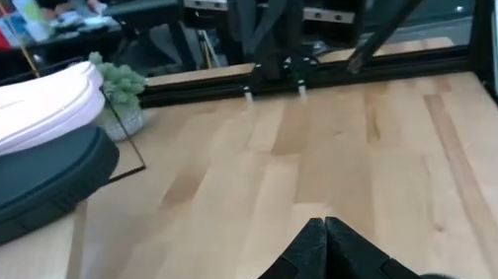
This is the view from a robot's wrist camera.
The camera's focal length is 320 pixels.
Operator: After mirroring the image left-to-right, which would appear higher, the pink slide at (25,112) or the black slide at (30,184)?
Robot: the pink slide
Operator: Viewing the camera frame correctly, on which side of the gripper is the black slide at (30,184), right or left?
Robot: left
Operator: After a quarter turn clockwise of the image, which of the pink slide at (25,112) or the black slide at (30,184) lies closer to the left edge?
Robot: the black slide
